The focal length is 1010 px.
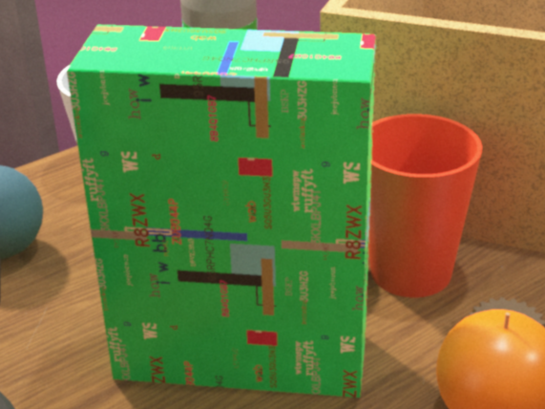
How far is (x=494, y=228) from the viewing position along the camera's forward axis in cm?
75.6

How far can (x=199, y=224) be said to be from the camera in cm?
57.2

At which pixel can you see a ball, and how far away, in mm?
[0, 206], 719 mm

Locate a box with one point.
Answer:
[229, 203]

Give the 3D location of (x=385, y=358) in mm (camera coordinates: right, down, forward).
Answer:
(74, 101, 660)

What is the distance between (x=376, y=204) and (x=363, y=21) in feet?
0.431

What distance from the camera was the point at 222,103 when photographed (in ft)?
1.727

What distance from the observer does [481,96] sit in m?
0.702

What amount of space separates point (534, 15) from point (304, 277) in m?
0.492

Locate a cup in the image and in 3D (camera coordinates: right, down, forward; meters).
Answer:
(419, 204), at (0.096, 0.000, 0.656)

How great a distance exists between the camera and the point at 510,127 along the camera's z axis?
2.319ft

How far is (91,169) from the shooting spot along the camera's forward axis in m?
0.561

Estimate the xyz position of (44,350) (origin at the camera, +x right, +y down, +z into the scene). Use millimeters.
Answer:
(-153, 97, 676)

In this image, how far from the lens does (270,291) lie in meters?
0.593

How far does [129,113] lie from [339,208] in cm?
12.5

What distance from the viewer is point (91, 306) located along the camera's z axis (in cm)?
71.3
